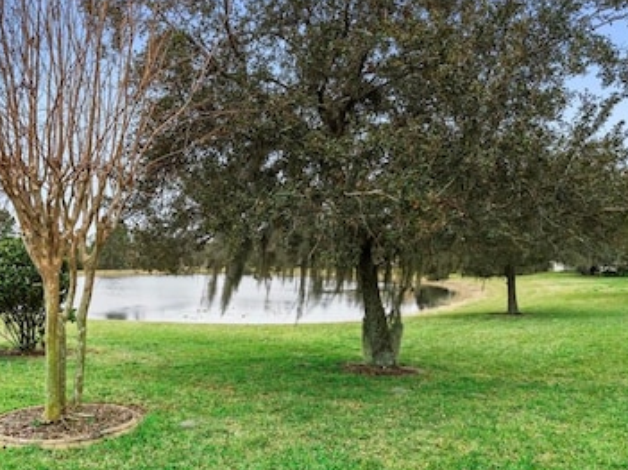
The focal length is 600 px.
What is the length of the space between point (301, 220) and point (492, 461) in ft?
8.52

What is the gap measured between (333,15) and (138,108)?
239 centimetres

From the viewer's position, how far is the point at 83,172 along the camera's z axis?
439 centimetres

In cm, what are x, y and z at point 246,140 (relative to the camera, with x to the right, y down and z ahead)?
(-72, -98, 628)

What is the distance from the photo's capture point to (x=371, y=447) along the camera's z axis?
13.9ft

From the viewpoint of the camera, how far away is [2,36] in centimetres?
415

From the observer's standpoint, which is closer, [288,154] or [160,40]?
[160,40]

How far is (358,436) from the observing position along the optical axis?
14.8ft

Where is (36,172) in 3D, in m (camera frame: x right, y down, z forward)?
(-2.02, -0.46, 4.22)

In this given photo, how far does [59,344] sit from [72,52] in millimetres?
2200

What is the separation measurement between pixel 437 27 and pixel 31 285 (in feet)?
18.6

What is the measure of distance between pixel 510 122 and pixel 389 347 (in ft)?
10.4

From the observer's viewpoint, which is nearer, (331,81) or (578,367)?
(331,81)

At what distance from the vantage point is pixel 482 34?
5.62 meters

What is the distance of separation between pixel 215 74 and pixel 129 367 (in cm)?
389

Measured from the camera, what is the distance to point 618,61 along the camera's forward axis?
245 inches

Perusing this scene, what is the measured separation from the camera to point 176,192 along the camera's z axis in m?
6.55

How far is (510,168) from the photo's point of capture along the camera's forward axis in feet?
18.4

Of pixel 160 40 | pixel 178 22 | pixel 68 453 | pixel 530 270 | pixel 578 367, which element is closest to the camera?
pixel 68 453

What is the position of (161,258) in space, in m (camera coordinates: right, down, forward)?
(-1.80, 0.28, 6.93)

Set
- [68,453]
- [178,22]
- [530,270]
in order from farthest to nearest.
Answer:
[530,270] → [178,22] → [68,453]

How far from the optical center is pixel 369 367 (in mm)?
7556

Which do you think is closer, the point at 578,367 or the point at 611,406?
the point at 611,406
